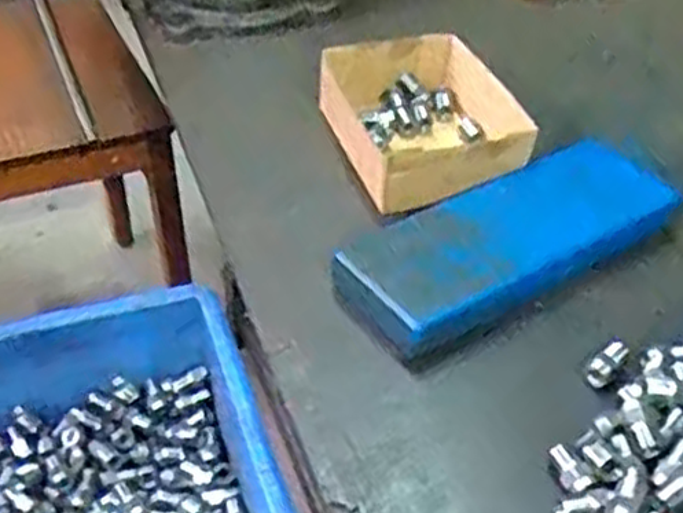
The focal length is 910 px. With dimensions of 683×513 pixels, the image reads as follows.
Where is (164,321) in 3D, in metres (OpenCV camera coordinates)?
(-0.139, 0.051, 0.711)

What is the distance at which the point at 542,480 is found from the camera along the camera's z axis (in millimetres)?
526

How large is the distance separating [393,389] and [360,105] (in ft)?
0.981

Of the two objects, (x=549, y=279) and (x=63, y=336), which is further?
(x=63, y=336)

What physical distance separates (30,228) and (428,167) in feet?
3.674

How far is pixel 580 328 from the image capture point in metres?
0.592

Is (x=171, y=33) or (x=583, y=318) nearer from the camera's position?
(x=583, y=318)

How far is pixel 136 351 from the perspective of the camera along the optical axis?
2.361 ft

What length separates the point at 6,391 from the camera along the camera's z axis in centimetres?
70.1

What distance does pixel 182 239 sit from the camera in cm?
115.2

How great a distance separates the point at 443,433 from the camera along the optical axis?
0.529m

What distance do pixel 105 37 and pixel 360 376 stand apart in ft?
2.139

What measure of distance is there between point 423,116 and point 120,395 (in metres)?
0.336

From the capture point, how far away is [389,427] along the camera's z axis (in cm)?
52.9

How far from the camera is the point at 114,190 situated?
1458 mm

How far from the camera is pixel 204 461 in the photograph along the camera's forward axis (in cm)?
72.0

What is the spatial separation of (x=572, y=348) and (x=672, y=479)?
0.123m

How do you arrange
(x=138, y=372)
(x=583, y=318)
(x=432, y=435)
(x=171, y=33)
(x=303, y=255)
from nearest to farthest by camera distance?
(x=432, y=435)
(x=583, y=318)
(x=303, y=255)
(x=138, y=372)
(x=171, y=33)

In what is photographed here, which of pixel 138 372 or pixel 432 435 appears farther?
pixel 138 372

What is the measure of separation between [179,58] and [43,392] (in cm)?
34.4

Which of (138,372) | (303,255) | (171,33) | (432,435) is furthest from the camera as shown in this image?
(171,33)

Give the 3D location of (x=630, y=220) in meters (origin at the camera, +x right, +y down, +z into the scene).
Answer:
(0.193, -0.024, 0.619)

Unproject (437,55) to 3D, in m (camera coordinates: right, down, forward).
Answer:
(0.080, -0.167, 0.766)
